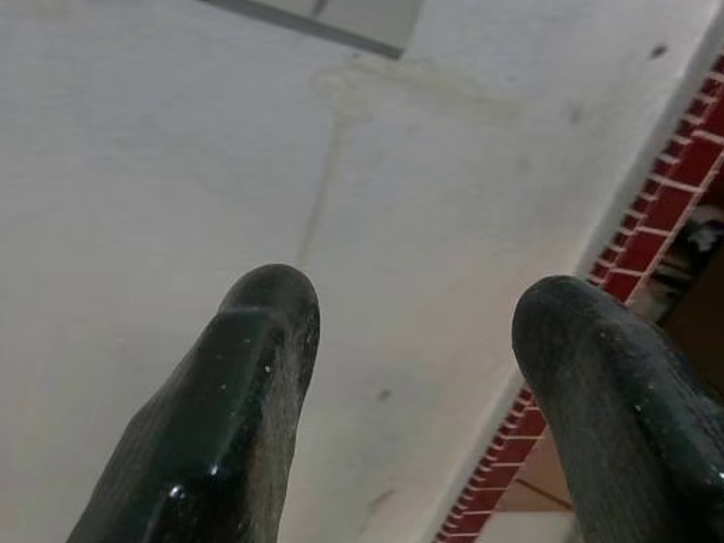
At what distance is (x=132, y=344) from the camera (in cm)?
57.0

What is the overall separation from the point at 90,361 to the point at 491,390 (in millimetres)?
457

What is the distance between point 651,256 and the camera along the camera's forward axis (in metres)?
0.60

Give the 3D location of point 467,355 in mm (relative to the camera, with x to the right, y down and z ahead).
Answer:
(125, 99, 670)

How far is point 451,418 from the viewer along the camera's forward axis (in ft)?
2.40

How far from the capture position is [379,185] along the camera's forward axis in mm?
518

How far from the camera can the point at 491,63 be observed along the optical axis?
0.47 m

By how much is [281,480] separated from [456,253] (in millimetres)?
515

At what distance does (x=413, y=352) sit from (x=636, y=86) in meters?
0.35

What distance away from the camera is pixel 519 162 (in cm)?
53.3

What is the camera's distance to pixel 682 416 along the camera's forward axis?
0.06 m

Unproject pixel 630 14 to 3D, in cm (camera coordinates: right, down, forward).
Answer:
(23.1, -22.0, 47.2)

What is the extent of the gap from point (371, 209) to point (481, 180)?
10.9 centimetres

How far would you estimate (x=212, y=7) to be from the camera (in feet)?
1.34

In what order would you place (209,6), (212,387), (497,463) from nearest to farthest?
(212,387)
(209,6)
(497,463)

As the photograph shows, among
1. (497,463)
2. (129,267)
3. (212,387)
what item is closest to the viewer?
(212,387)

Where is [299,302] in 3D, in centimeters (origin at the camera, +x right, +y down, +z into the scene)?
(-1.0, 0.5, 9.1)

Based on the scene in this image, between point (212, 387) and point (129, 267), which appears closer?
point (212, 387)

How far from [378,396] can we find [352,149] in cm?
31.5

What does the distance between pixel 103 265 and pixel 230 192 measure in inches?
5.28

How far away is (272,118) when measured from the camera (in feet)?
1.52

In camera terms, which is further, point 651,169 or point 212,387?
point 651,169
